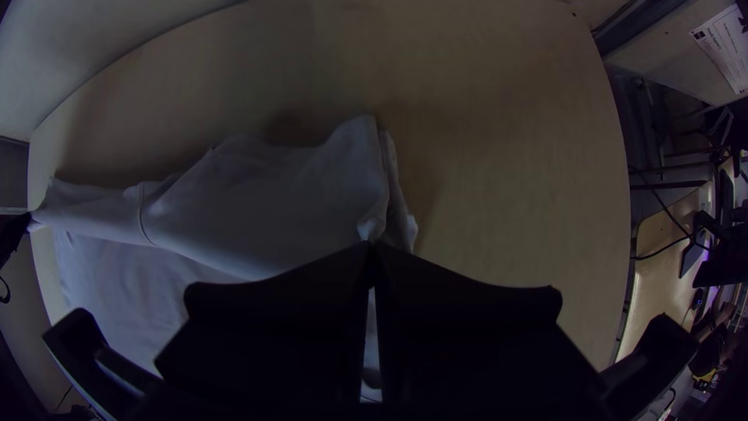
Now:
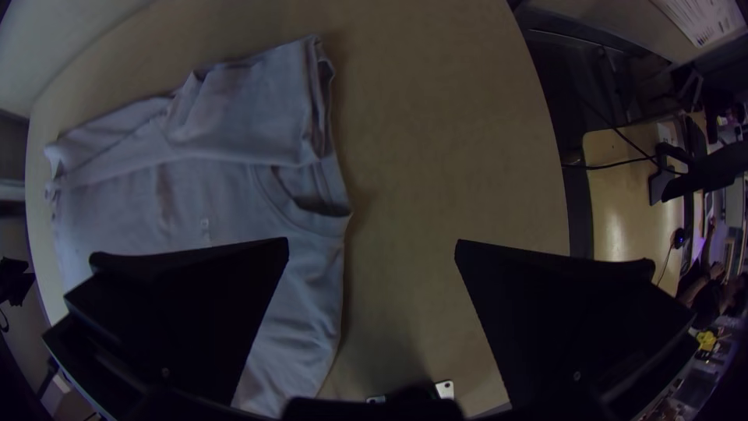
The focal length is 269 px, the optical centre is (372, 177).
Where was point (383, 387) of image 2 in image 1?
out of view
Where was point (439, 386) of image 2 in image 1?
out of view
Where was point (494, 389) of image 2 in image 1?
out of view
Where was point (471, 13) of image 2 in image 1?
[582, 116]
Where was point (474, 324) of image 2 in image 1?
out of view
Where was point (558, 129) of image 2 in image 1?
hidden
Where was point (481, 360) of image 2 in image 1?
out of view
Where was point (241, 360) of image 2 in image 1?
on the gripper
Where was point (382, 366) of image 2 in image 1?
out of view
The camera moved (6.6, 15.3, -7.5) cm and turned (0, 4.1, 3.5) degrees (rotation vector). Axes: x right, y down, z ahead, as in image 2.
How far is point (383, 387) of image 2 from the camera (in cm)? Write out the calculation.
Match in image 1: out of view, so can't triangulate
Estimated depth ~ 26.3 cm
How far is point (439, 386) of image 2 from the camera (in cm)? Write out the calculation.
Match in image 1: out of view, so can't triangulate
Estimated depth ~ 26.5 cm
